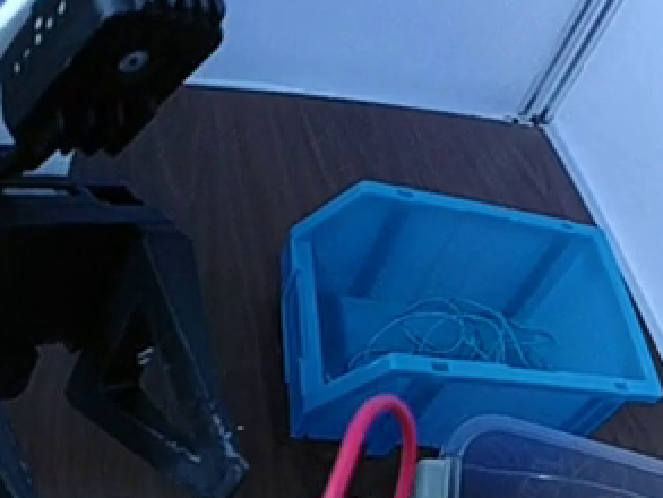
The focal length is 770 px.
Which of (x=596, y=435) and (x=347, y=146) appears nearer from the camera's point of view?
(x=596, y=435)

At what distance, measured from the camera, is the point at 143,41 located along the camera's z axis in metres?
0.162

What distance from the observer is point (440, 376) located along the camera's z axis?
0.435 m

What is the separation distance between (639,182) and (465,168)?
190mm

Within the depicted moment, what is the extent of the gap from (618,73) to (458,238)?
382mm

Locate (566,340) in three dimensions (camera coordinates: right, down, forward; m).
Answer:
(0.185, 0.069, 0.580)

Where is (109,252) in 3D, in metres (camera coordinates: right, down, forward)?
(-0.063, 0.000, 0.213)

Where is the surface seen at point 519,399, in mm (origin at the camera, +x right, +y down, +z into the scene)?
(119, 93, 470)

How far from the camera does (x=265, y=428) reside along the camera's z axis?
500 mm

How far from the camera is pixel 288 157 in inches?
27.24

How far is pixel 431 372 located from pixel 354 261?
0.499 feet

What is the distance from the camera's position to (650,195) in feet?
2.474

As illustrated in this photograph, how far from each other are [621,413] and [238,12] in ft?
1.687

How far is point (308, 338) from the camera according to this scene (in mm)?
492

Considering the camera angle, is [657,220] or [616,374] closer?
[616,374]

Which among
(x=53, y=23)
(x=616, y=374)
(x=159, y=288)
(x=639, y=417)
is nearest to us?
(x=53, y=23)

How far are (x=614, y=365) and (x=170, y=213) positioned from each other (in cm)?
35.7

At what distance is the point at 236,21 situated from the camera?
2.420 feet

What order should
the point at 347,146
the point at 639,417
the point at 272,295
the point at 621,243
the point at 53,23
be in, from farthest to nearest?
the point at 621,243, the point at 347,146, the point at 639,417, the point at 272,295, the point at 53,23

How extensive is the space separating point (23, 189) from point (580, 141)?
771mm

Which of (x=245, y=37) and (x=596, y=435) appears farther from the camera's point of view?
(x=245, y=37)

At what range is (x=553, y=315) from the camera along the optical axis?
0.601m

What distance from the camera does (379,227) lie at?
54.3cm
